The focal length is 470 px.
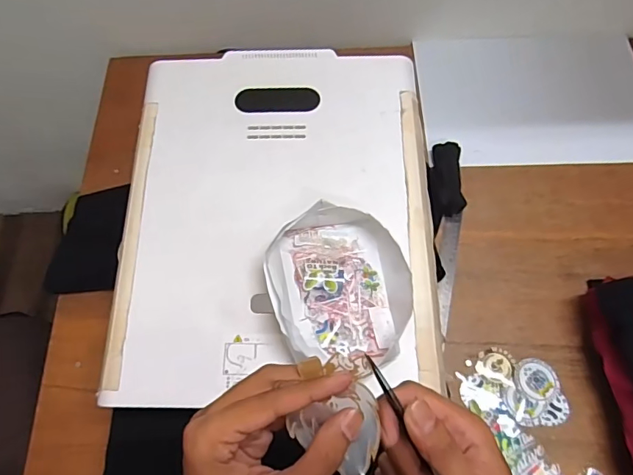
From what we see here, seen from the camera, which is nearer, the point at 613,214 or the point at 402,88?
the point at 402,88

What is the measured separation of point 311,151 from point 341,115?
70 millimetres

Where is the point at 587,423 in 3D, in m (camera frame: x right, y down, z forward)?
(0.380, 0.262, 0.676)

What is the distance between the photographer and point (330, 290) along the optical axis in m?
0.558

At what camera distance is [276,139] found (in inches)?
25.81

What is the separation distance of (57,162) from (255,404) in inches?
71.20

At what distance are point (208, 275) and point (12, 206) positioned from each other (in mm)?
1519

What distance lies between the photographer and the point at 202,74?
0.689 metres

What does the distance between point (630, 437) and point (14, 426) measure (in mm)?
1097

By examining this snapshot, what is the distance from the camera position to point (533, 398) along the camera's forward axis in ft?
2.230

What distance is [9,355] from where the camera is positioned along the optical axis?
3.186 ft

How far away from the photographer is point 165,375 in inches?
21.40

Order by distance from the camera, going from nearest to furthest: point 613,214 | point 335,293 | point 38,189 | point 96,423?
1. point 335,293
2. point 96,423
3. point 613,214
4. point 38,189

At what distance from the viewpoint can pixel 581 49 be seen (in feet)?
3.034

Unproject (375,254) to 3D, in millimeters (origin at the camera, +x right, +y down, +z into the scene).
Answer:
(73, 21, 586)

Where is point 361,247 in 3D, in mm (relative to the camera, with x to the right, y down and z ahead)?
(56, 12, 591)

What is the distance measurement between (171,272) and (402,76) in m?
0.439

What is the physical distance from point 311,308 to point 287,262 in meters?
0.064

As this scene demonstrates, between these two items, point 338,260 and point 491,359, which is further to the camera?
point 491,359

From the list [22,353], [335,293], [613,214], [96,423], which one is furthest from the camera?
[22,353]

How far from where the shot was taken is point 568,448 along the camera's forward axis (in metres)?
0.664

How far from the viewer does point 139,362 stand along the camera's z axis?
546 millimetres
